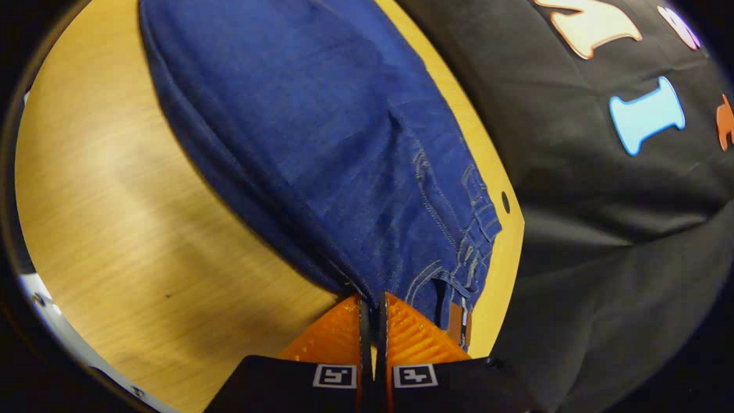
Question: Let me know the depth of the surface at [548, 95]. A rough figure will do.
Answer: Close to 16 in.

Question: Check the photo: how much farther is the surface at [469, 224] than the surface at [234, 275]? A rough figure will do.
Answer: Around 8 in deeper.

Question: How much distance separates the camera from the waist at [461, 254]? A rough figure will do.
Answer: I'd estimate 11 in.

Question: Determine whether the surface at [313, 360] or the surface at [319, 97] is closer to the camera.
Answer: That's the surface at [313, 360].

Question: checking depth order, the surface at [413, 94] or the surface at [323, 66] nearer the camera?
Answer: The closer one is the surface at [323, 66].

